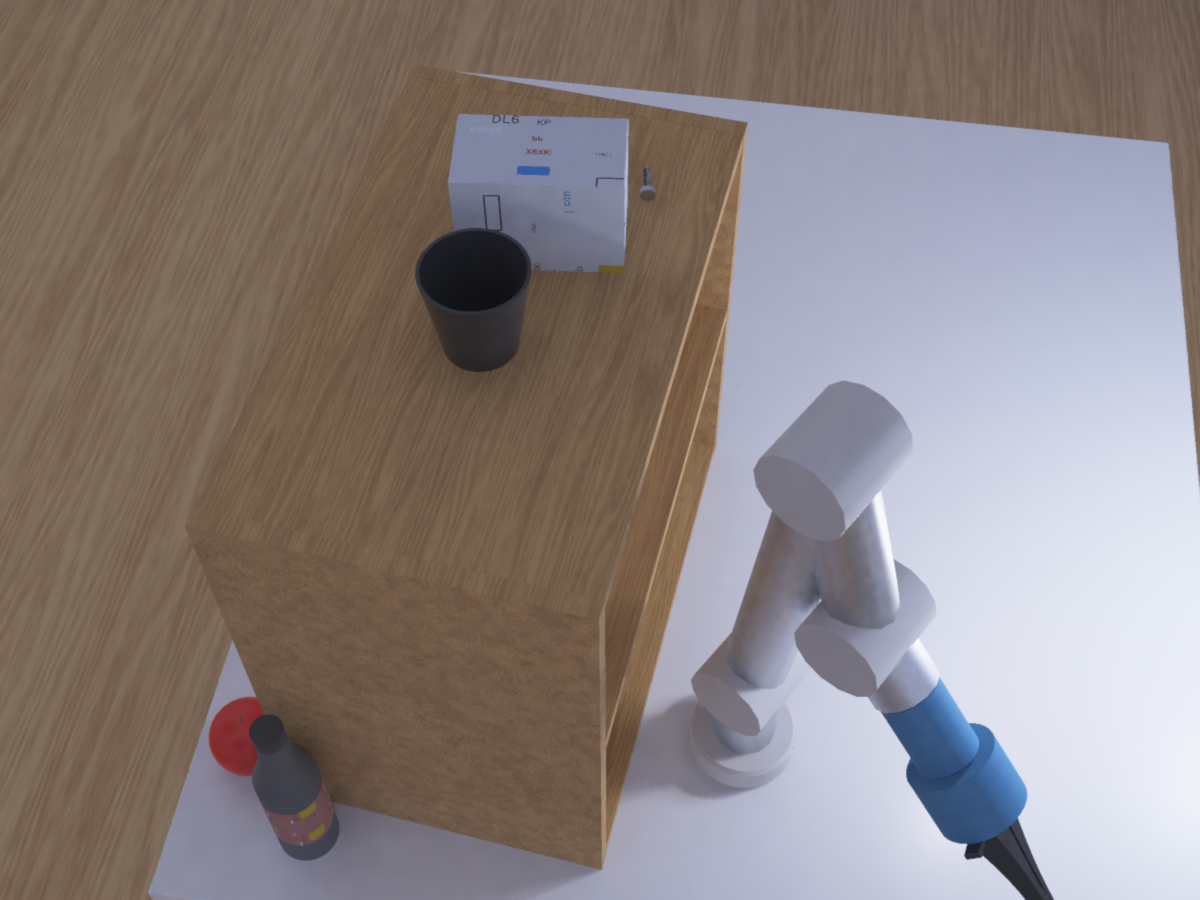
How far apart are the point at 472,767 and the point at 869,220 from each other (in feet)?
3.192

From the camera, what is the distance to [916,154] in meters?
2.054

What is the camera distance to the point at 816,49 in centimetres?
344.2

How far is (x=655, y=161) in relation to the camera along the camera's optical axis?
1346 mm

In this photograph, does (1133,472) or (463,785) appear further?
(1133,472)

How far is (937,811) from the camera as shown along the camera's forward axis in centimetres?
128.2

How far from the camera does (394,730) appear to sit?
1335 millimetres

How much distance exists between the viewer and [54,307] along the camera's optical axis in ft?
9.862

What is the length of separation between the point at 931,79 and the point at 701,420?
76.39 inches

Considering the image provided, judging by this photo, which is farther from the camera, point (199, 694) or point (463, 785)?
point (199, 694)

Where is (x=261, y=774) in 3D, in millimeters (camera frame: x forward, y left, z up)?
(1360, 302, -290)

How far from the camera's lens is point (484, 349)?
1.179 m

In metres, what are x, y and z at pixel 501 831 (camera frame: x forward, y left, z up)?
(1.466, 0.095, -0.367)

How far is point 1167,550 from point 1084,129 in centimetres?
183.5

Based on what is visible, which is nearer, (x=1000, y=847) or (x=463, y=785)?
(x=1000, y=847)

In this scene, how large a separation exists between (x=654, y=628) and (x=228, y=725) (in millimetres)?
447

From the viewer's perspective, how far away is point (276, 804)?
54.11 inches
